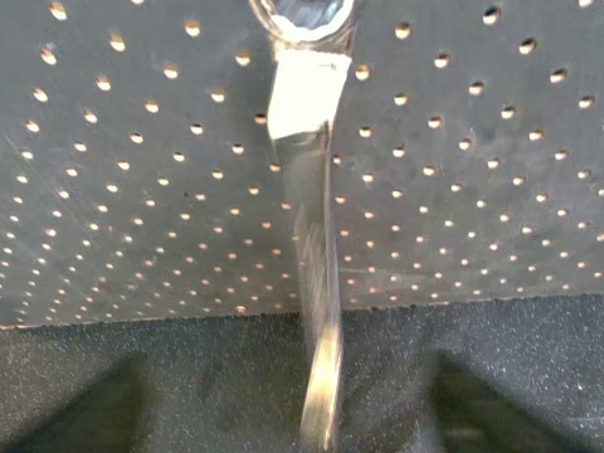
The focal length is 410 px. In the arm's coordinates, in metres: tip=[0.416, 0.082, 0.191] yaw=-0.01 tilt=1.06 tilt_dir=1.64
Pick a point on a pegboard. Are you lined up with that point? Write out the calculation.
Pegboard: pixel (84, 208)
Where the gripper would land if lowered vertically: (330, 451)
Gap right in the picture ≈ -0.110 m
Gap up in the picture ≈ 0.093 m
Picture right, in the arm's axes = (cos(yaw), sin(yaw)) = (cos(-0.01), sin(-0.01)) = (1.000, -0.010)
Picture up, in the arm's axes = (-sin(yaw), cos(yaw)) = (0.010, 1.000)
Move = gap right * picture right + gap up * picture up = -0.110 * (1.000, -0.010) + 0.093 * (0.010, 1.000) = (-0.109, 0.094) m
Target = tip + move = (0.416, 0.082) + (-0.109, 0.094) = (0.307, 0.176) m
Distance to move = sqrt((-0.109)^2 + 0.094^2) = 0.144 m
Lined up (within 0.02 m)? 0.144 >= 0.02, so no
